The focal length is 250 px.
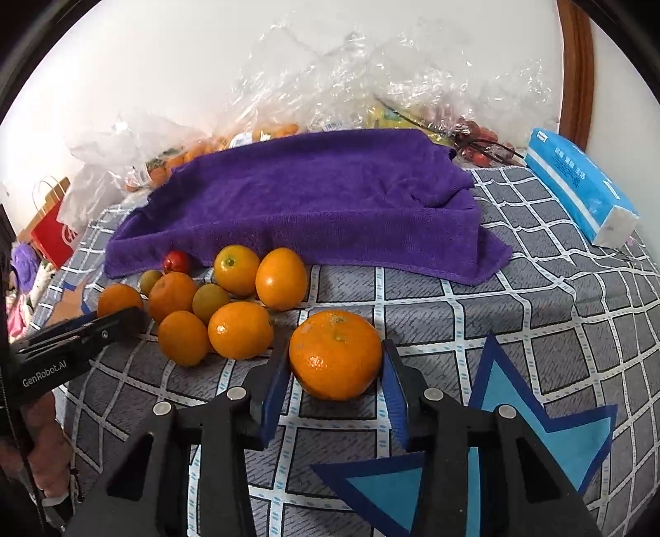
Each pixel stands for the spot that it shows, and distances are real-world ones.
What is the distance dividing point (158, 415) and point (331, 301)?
0.384ft

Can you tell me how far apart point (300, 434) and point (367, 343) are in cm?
5.4

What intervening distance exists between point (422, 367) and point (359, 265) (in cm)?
8.0

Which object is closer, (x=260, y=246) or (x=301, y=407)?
(x=301, y=407)

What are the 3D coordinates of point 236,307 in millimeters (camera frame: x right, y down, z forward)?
(-53, 14, 129)

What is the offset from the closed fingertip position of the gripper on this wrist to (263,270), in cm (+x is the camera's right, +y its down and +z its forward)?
(-4.3, -4.3, 1.7)

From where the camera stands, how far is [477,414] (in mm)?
65

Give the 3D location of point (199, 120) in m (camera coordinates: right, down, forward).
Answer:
(-0.287, -0.339, 0.402)

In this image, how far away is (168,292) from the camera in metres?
0.14

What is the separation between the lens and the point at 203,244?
0.17 metres

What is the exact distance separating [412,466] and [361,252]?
0.417ft

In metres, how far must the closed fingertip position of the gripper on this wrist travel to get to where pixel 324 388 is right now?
0.03

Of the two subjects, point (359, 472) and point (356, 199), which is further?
point (356, 199)

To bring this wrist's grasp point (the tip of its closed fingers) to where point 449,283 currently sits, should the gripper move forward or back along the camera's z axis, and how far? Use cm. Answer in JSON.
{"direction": "forward", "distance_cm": 1.9}

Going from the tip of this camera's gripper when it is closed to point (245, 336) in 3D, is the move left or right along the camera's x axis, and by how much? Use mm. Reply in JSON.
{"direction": "left", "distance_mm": 47}

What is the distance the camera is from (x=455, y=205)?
168 millimetres

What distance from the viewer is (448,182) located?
180mm

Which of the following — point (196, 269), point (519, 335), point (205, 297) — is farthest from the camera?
point (196, 269)

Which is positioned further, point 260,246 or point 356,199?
point 356,199

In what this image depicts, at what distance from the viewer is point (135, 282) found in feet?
0.62

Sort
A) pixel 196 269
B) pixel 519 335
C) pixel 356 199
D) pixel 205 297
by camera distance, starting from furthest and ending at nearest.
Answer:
pixel 356 199 > pixel 196 269 > pixel 205 297 > pixel 519 335

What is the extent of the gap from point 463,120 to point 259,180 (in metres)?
0.28

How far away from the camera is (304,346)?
0.10 meters

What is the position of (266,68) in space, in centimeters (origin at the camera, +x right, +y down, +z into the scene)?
(-11.0, -34.2, 29.2)

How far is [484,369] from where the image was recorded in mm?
109

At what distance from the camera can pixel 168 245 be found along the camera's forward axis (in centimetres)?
17.8

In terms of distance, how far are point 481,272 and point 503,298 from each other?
1.04 inches
